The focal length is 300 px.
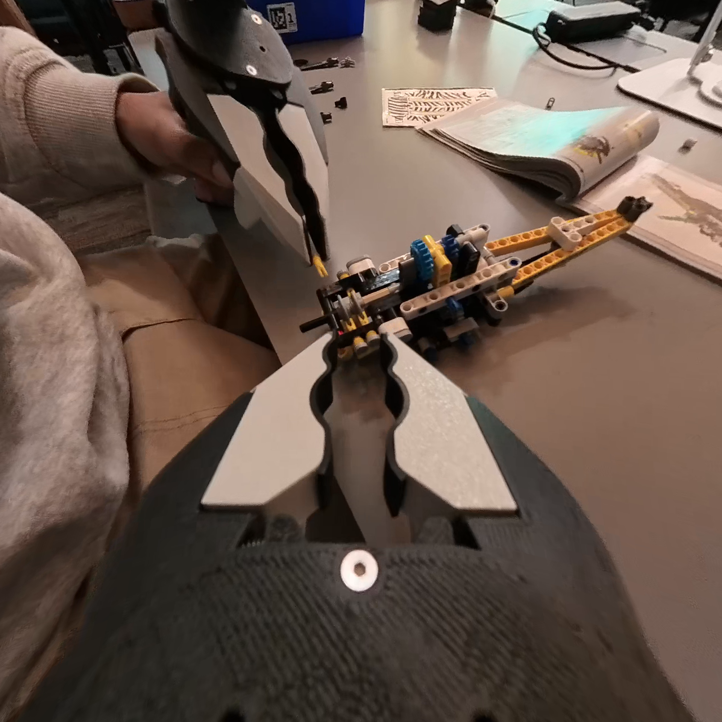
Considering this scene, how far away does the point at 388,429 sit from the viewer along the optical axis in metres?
0.172

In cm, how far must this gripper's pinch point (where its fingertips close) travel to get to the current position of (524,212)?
21.7

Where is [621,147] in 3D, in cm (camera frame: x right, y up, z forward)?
(22.8, 18.7, 26.5)

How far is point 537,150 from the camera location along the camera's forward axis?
0.904 ft

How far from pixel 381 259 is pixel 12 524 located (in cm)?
24.0

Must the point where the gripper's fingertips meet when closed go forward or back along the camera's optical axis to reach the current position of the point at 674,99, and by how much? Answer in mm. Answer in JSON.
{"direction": "forward", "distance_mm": 209}

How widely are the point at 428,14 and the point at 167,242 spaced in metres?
0.579

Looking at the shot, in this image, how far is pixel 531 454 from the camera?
0.246ft

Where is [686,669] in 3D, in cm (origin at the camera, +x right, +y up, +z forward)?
(12.8, -12.1, 11.9)

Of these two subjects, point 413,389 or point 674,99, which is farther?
point 674,99

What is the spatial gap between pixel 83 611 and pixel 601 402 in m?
0.283

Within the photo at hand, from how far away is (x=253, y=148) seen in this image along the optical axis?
17.7 centimetres

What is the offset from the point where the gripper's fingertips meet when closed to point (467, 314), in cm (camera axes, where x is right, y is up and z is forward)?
(6.5, 1.4, 3.2)

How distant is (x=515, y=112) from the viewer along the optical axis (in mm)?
351

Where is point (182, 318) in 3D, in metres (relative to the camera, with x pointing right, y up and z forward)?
(-0.146, 0.035, 0.248)

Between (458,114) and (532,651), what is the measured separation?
1.524 feet

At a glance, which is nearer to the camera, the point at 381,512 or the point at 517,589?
the point at 517,589

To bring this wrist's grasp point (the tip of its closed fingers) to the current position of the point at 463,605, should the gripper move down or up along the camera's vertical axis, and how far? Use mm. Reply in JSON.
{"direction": "down", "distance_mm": 52}

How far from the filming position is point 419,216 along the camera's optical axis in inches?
10.45

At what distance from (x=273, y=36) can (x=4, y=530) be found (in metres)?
0.295

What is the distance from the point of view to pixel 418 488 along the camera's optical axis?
6.8cm

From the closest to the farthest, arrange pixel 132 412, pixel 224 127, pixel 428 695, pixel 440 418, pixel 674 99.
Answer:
pixel 428 695
pixel 440 418
pixel 224 127
pixel 132 412
pixel 674 99

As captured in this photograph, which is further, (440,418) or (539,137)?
(539,137)

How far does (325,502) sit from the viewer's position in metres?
0.077

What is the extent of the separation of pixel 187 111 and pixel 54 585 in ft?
0.756

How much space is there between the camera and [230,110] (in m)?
0.173

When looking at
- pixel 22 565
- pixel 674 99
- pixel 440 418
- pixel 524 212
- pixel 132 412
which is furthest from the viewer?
pixel 674 99
